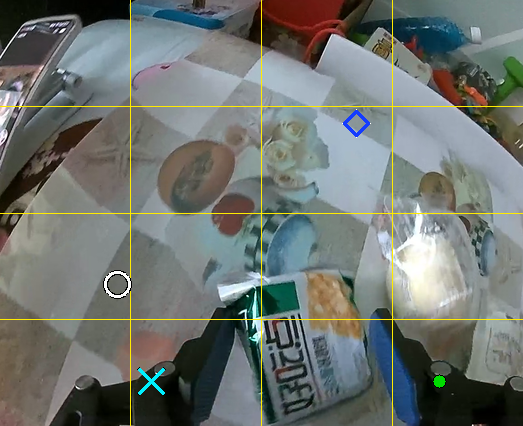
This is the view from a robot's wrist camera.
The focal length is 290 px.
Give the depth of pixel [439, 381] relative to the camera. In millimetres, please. approximately 59mm
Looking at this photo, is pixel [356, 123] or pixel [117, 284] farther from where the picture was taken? pixel [356, 123]
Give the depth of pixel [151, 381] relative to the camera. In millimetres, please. approximately 68mm
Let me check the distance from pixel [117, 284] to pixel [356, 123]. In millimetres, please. approximately 190mm
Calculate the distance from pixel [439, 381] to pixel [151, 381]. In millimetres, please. approximately 85mm
